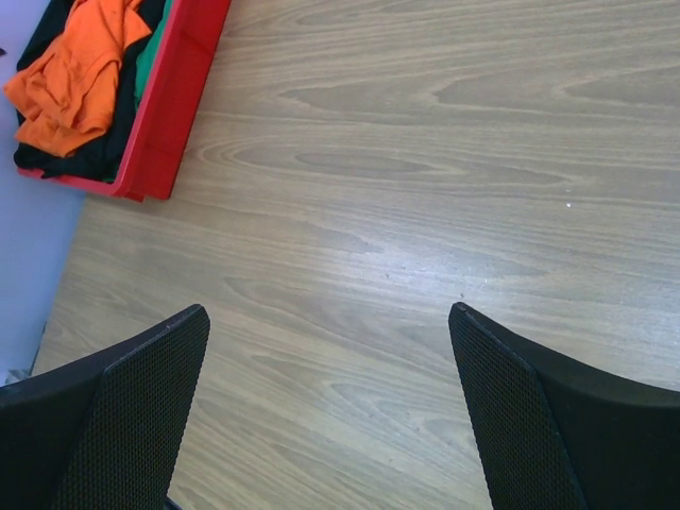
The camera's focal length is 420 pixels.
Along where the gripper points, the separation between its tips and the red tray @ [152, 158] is 34.1 cm.
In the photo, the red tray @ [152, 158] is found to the left of the gripper.
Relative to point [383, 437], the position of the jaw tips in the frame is higher.
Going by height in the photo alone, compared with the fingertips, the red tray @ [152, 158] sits higher.
